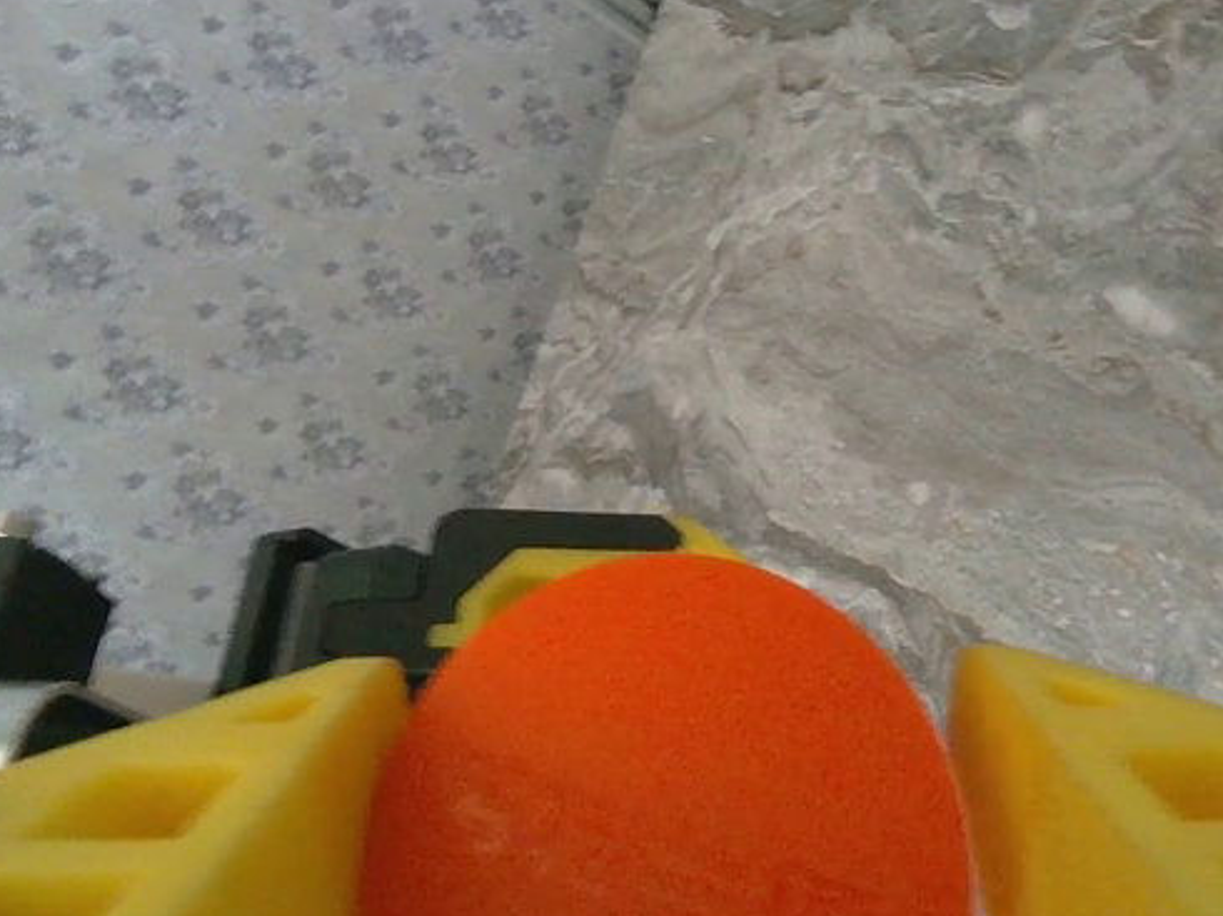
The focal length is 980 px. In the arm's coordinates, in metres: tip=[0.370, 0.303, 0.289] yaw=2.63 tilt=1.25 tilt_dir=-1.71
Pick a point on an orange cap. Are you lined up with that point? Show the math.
Orange cap: at (667, 755)
Spot straight below the gripper: (680, 699)
Error right in the image ~ 0.008 m
Error up in the image ~ -0.008 m
Image right, in the arm's axes = (cos(yaw), sin(yaw)) = (cos(2.63), sin(2.63)) = (-0.872, 0.490)
Image up, in the arm's axes = (-sin(yaw), cos(yaw)) = (-0.490, -0.872)
Move = error right * image right + error up * image up = 0.008 * (-0.872, 0.490) + (-0.008) * (-0.490, -0.872) = (-0.003, 0.011) m
Goal = tip + move = (0.370, 0.303) + (-0.003, 0.011) = (0.367, 0.314) m
Length of the move = sqrt((-0.003)**2 + 0.011**2) = 0.011 m
Lined up (within 0.02 m)? 0.011 < 0.02, so yes
